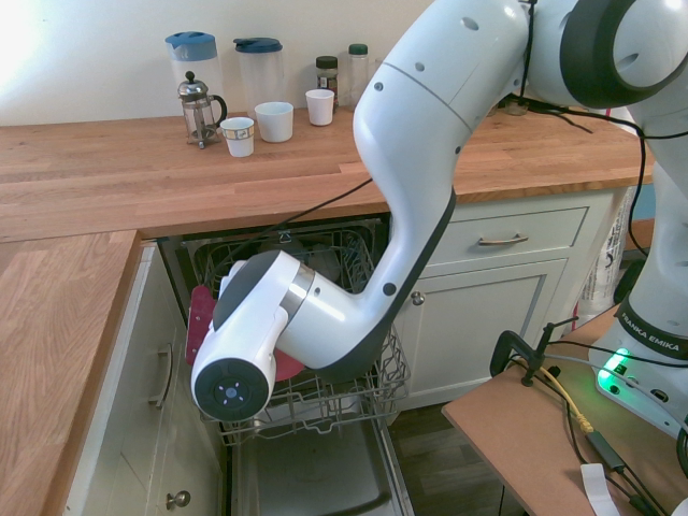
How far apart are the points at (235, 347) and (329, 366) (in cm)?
10.7
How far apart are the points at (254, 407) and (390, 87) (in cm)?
31.5
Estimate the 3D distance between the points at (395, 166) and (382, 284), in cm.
12.9
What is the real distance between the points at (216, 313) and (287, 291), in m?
0.078
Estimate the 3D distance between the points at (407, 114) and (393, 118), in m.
0.012
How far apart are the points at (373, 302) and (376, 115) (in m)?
0.189
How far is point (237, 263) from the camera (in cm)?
59.5
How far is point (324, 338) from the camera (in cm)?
43.7
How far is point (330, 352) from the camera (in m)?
0.442
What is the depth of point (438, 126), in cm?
34.9
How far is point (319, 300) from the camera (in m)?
0.441
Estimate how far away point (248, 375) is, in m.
0.390
